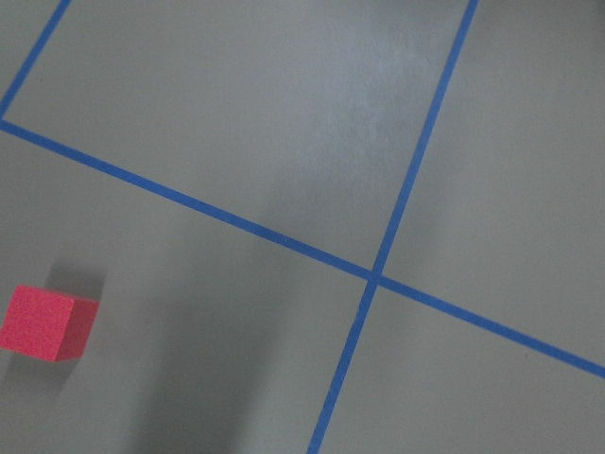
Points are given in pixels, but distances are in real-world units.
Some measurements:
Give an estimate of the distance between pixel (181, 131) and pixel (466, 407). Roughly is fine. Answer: approx 0.38 metres
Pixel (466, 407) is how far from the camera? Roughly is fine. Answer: Somewhere near 0.41 metres.
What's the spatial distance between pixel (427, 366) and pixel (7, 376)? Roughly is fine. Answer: Around 0.38 metres, point to point.
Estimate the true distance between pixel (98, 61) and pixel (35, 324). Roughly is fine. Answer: Looks like 0.27 metres.
